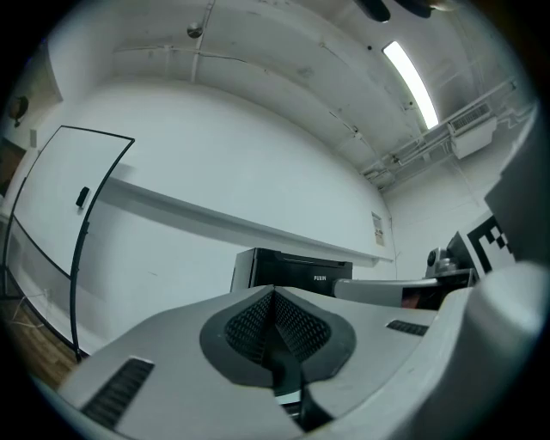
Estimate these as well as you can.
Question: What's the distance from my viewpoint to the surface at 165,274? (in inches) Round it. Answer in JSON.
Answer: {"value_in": 25}

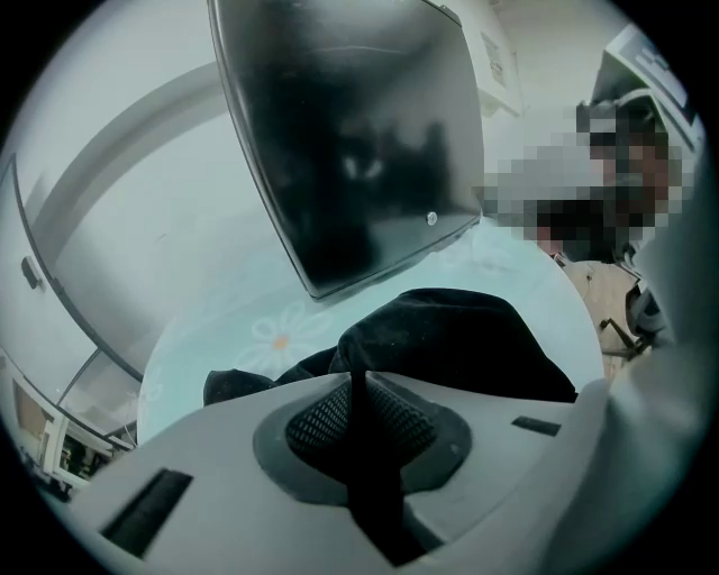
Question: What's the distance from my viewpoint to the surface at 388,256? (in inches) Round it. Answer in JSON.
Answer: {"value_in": 9}

